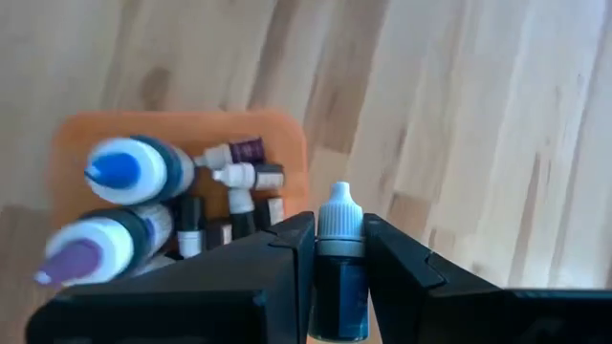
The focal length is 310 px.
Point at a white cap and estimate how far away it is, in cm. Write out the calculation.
Pixel: (340, 213)
Opposite edges: (319, 211), (361, 211)
Size in the image = 361 - 319 = 42 px
Actual size: about 1.3 cm
Distance from the camera = focal length * actual size / size in the image = 310 * 1.3 / 42 = 9.6 cm
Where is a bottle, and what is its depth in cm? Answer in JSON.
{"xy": [338, 311], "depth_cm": 8.7}
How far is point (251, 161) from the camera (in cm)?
21.5
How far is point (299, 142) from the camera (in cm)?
23.9
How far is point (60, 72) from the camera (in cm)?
20.4
